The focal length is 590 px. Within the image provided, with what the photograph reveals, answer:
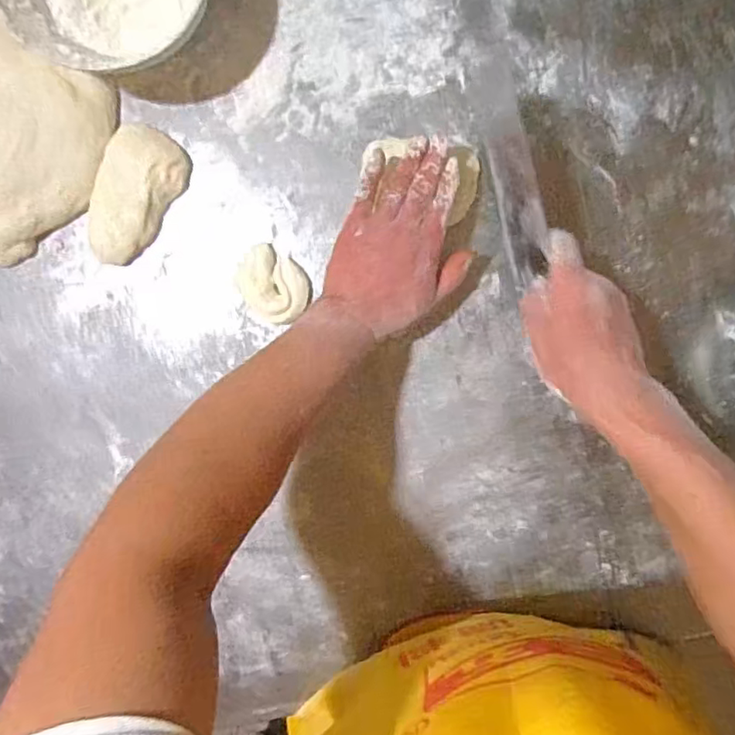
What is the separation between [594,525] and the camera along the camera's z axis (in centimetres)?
55.0

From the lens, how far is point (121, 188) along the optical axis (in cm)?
51.6

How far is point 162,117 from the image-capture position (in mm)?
519

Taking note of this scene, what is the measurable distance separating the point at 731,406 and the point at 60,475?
0.619 m

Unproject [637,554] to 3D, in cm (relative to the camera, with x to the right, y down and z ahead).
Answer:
(25.4, 17.5, 54.8)

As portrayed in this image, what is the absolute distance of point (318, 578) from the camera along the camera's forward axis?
56.5cm

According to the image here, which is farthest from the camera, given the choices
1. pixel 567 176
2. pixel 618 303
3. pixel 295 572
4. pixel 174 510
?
pixel 295 572

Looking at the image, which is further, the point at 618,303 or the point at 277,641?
the point at 277,641

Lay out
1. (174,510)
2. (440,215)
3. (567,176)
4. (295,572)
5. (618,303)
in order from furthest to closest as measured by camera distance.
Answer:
(295,572) → (567,176) → (440,215) → (618,303) → (174,510)

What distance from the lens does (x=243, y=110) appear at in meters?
0.518

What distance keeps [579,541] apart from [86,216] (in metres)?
0.534

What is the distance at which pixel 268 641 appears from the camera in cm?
57.7

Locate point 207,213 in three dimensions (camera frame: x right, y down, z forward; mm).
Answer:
(-140, -136, 526)

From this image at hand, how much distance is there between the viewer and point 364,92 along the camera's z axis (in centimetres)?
51.2

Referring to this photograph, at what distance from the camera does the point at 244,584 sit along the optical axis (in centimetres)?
56.5

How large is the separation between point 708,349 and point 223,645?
533mm

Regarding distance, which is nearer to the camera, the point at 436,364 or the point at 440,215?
the point at 440,215

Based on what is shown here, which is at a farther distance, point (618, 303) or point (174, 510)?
point (618, 303)

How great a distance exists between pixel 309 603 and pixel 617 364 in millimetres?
366

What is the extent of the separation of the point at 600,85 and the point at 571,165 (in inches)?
2.94

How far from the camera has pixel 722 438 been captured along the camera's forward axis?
53.5 centimetres

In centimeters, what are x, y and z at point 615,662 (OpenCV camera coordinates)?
(16.3, 19.3, 38.6)

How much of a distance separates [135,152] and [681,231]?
48.6cm
